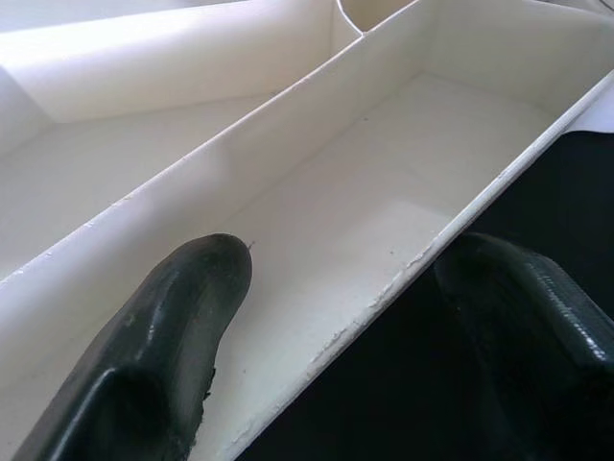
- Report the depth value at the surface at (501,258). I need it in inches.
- 3.1 in.
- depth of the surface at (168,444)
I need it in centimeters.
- 6.0 cm.
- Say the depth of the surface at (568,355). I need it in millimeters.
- 59 mm.
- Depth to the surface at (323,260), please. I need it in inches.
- 4.9 in.
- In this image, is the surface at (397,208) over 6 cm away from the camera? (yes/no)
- Yes.
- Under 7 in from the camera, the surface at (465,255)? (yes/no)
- Yes.
